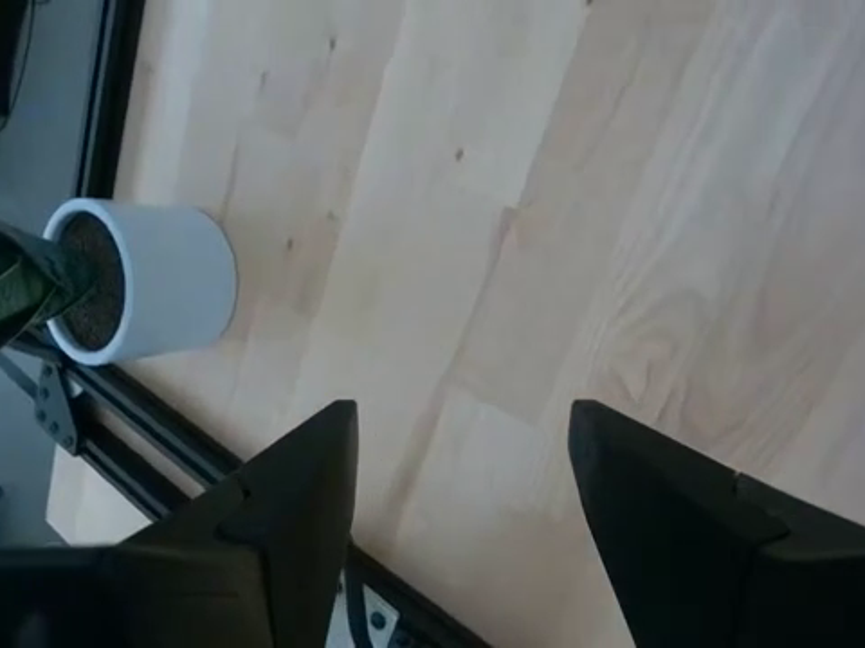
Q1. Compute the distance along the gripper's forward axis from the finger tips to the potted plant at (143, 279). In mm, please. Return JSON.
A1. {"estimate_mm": 208}

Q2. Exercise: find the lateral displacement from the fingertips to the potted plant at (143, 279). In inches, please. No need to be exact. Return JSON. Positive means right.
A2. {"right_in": -6}

